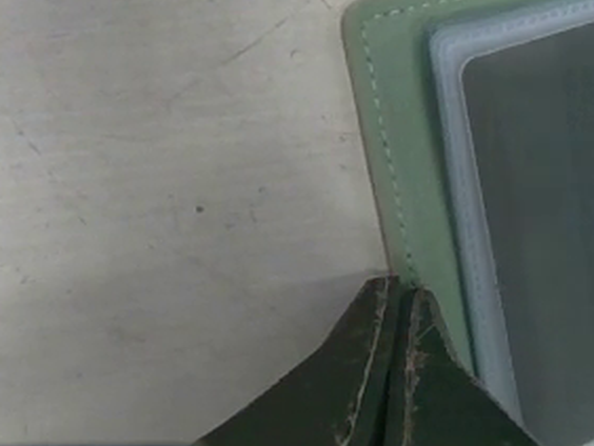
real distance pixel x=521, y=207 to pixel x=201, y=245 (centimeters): 5.6
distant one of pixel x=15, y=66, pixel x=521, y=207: pixel x=521, y=207
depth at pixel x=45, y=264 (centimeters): 13.4
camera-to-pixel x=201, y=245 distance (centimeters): 14.0
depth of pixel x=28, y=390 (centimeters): 13.8
